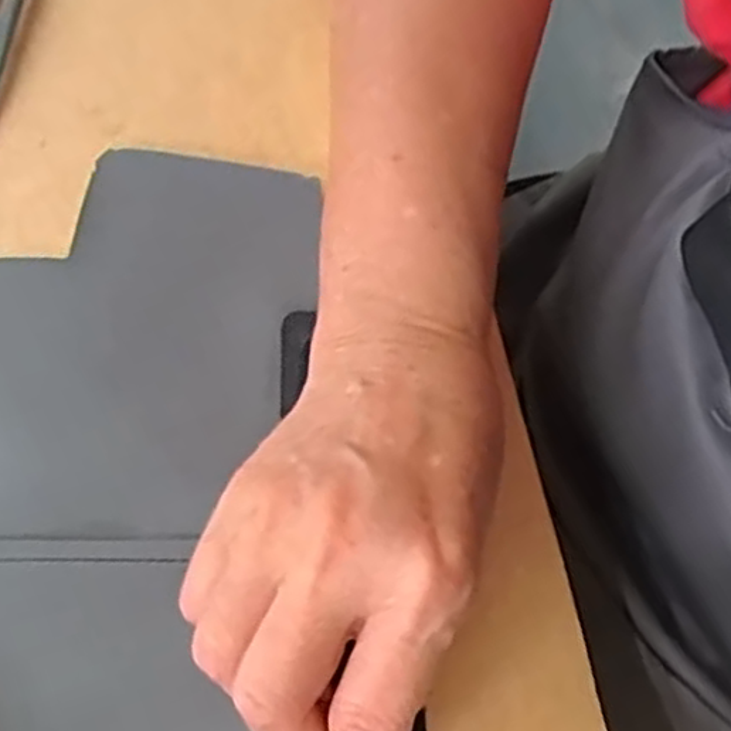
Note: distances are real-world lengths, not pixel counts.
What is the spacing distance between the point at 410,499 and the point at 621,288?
15.8 centimetres

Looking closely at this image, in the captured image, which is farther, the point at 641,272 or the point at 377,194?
the point at 641,272

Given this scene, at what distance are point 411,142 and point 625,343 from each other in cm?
11.0

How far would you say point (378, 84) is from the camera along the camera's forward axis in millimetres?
292

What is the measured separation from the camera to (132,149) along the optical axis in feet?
1.078

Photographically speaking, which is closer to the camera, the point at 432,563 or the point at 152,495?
the point at 432,563

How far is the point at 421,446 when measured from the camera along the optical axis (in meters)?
0.242

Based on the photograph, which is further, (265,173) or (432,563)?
(265,173)

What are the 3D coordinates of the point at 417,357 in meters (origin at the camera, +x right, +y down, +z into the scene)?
(0.015, -0.002, 0.262)

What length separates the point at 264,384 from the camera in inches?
11.95

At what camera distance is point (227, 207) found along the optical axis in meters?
0.322

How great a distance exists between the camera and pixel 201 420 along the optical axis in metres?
0.298

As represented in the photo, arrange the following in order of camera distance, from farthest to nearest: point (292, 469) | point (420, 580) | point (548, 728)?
point (548, 728) → point (292, 469) → point (420, 580)

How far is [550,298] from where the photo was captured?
15.54 inches

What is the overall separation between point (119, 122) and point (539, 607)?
0.231 meters

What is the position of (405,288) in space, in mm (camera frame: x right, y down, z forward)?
(12, -23, 272)

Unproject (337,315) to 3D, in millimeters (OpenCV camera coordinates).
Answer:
(-9, -15, 278)

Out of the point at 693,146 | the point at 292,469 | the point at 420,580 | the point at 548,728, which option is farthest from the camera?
the point at 693,146

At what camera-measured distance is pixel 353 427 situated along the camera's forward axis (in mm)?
247

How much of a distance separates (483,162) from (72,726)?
0.218 metres

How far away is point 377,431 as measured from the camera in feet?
0.801

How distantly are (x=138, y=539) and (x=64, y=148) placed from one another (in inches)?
5.96

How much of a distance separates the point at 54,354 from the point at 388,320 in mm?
119
